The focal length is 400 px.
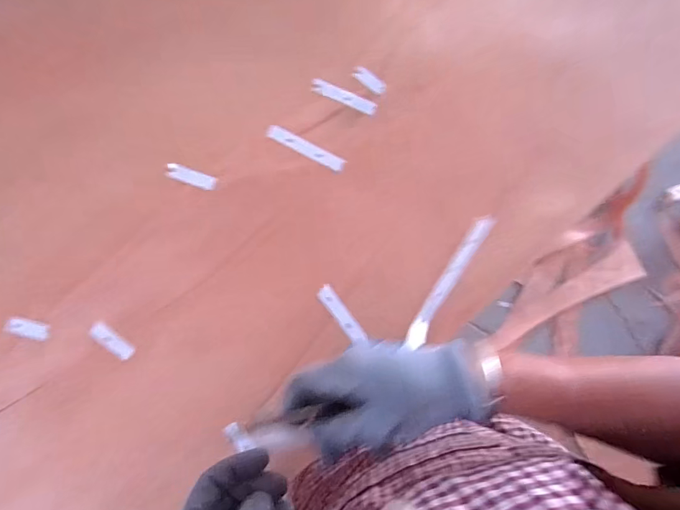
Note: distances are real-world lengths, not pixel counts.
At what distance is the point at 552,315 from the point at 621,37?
3.336 ft

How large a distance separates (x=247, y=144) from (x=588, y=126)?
0.37m

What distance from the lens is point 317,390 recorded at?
27.0cm

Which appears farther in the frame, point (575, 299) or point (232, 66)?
point (575, 299)

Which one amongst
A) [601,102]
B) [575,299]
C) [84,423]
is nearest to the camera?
[84,423]

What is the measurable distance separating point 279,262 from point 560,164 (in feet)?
1.05

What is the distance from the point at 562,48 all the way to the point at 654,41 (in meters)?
0.10

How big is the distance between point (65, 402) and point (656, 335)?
1603 mm

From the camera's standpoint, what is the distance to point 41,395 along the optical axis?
1.213 ft

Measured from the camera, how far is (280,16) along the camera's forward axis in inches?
16.15

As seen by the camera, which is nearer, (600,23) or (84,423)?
(84,423)

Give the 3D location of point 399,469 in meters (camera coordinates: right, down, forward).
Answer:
(0.053, 0.193, 0.356)

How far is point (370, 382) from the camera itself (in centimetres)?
26.1

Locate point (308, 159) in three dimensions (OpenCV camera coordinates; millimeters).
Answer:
(-33, -98, 405)

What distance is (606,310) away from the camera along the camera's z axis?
1289 millimetres

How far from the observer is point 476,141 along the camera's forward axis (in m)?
0.41

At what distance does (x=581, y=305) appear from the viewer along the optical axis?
4.193 ft

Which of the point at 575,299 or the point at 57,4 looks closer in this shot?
the point at 57,4

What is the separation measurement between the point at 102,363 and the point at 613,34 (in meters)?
0.63

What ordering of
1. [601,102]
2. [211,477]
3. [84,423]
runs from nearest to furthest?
[211,477]
[84,423]
[601,102]

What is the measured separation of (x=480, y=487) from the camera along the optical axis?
0.23 metres

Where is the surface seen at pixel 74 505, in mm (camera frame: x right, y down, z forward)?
(-244, 231, 363)

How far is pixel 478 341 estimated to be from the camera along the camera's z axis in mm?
1251
